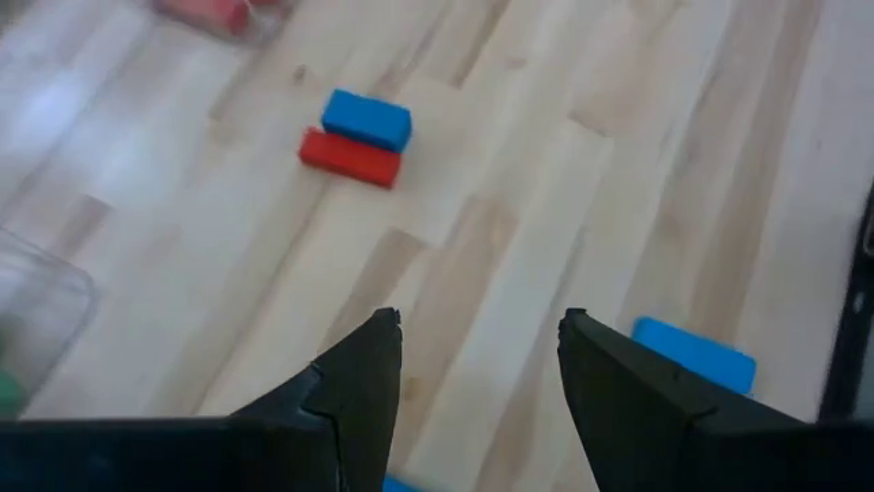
Based on this photo, does the end effector appear right of the blue block at (362, 118)?
Yes
With the red block at (329, 152) held fixed, is a leftward move what the gripper needs to line up with it?
Yes
To widen the gap from the red block at (329, 152), which vertical direction should the gripper move in the picture?
Down
